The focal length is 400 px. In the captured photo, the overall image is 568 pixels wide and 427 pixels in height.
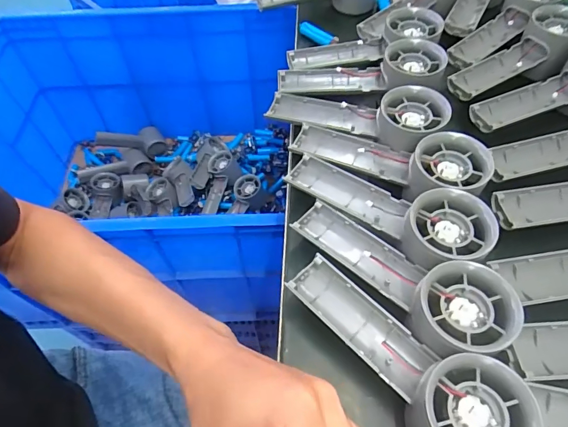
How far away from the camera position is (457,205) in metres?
0.28

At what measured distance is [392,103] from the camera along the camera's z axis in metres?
0.35

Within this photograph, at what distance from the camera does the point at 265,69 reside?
2.640 ft

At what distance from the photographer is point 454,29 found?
1.470 ft

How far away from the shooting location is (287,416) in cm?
18.9

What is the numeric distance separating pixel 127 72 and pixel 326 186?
628 millimetres

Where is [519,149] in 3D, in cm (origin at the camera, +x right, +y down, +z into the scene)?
(20.4, -5.6, 34.5)

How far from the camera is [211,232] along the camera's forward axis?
0.50 m

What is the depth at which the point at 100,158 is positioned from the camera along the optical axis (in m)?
0.91

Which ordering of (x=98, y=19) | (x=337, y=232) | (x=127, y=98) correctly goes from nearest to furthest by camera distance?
1. (x=337, y=232)
2. (x=98, y=19)
3. (x=127, y=98)

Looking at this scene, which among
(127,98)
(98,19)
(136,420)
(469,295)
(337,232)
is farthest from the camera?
(127,98)

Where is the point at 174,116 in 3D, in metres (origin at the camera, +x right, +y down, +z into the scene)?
(-0.246, -0.216, 0.893)

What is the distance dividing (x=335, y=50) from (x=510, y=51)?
0.601ft

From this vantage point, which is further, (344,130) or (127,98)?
(127,98)

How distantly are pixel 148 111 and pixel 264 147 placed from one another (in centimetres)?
26.9

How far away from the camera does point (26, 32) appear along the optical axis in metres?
0.71

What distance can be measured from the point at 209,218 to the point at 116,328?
0.642ft

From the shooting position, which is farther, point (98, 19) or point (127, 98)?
point (127, 98)

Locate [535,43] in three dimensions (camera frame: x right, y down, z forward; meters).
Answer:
(0.258, -0.174, 0.408)

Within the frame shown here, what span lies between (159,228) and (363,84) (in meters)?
0.28

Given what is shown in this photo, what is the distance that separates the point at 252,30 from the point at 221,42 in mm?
64

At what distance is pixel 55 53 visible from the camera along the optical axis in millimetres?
751

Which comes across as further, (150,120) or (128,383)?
(150,120)
